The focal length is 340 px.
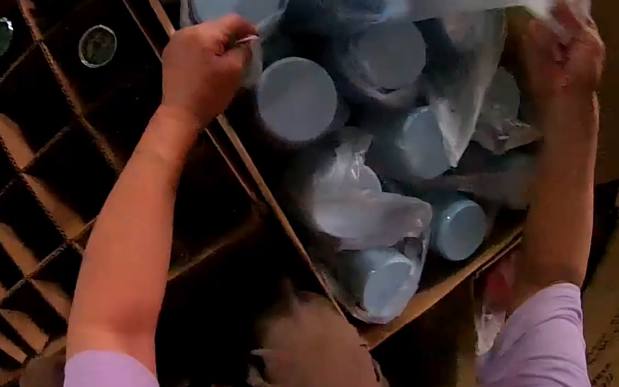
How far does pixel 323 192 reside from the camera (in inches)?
14.70

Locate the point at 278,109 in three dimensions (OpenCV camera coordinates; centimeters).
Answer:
(-3.2, -8.6, 34.3)

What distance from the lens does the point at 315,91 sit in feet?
1.123

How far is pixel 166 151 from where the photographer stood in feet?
0.842

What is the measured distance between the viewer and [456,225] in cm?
45.7

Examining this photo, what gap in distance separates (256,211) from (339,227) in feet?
0.322

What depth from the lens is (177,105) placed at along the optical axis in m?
0.256

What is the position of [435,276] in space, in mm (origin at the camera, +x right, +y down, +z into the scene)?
(187, 124, 471)

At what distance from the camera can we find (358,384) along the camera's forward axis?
264mm

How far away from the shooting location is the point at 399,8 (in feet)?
0.910

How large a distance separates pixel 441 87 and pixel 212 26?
11.08 inches

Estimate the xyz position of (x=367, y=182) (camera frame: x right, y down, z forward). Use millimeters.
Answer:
(65, -12, 379)

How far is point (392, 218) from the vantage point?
0.388 m

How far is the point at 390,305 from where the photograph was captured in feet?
1.431
